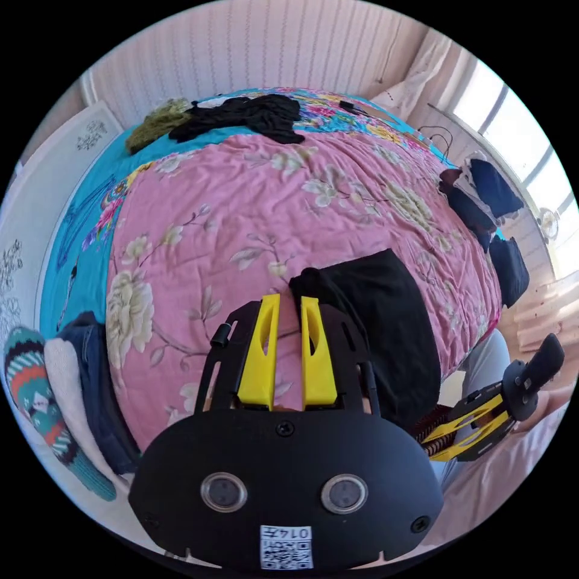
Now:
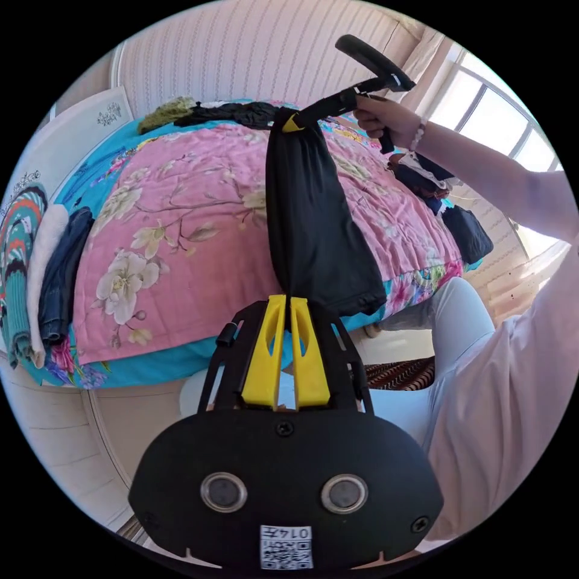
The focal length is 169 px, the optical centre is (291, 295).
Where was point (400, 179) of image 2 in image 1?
[454, 209]
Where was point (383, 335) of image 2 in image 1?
hidden
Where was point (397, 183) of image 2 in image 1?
[454, 218]
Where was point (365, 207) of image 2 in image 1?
[434, 286]
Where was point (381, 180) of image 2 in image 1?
[442, 220]
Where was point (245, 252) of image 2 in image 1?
hidden
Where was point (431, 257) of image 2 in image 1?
[480, 328]
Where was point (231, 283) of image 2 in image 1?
hidden
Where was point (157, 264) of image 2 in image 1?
hidden
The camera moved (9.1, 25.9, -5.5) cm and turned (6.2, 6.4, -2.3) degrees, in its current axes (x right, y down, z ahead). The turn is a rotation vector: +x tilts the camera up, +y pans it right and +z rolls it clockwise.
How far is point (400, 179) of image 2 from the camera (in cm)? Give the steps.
In image 1: (454, 209)
Lens distortion: too large to triangulate
Depth ≈ 54.9 cm
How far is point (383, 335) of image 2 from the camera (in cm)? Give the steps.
In image 1: hidden, so can't triangulate
Depth ≈ 92.9 cm
